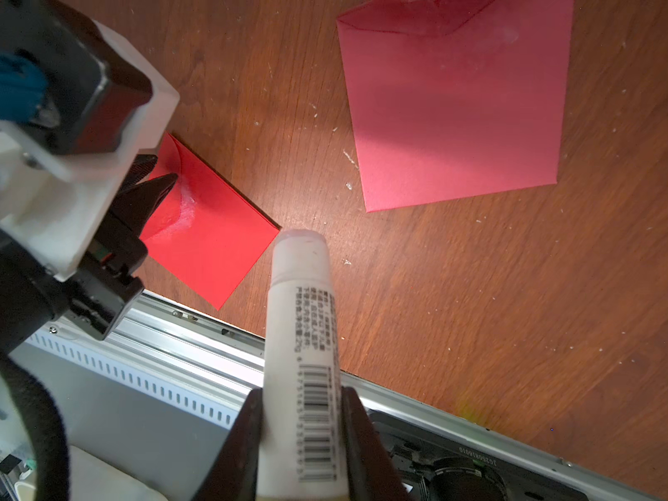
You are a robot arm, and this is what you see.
Estimate how far the point at 629,322 lies from the point at 571,454 in the physical scene. Use cm. Leave out the unit.

12.5

Looking at this photo, is the point at 564,379 or the point at 587,89 farther from where the picture was taken?

point at 564,379

Camera-to-point at 614,465 range in cm? Leave out the unit.

25.0

Could you check which is nearer to the camera, the point at 629,322 or the point at 571,454?

point at 629,322

Please report the distance between the lens and the point at 442,284. Use cm. Leave out the unit.

21.0

